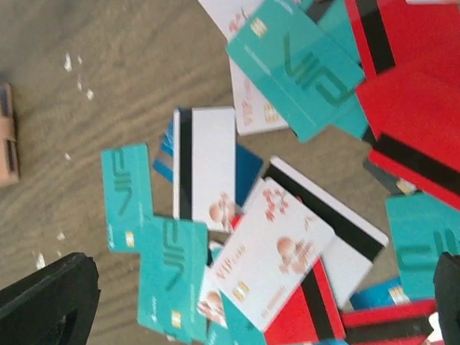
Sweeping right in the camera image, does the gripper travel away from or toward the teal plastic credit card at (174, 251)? away from
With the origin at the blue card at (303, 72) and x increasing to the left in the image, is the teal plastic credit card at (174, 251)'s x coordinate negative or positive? positive
